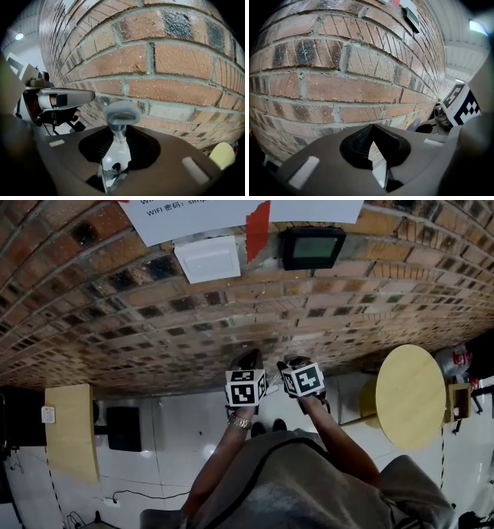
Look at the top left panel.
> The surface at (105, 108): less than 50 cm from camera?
Yes.
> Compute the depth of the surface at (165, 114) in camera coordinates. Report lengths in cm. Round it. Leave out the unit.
13
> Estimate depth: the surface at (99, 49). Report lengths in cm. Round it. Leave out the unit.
10
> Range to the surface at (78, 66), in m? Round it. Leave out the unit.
0.17
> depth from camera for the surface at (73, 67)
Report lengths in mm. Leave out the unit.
182
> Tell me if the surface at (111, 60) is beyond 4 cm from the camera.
Yes.
